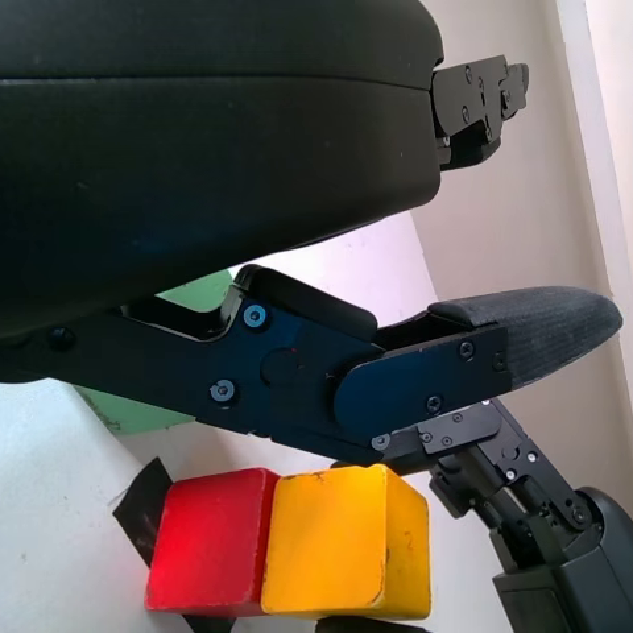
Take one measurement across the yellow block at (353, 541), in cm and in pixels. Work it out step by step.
Physical size ≈ 6.1 cm
Opposite edges: (269, 540), (427, 543)
Apparent size = sqrt((427 - 269)^2 + (543 - 540)^2) = 158 px
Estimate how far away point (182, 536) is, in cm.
19.0
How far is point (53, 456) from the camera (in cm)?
16.5
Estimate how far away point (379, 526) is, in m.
0.18
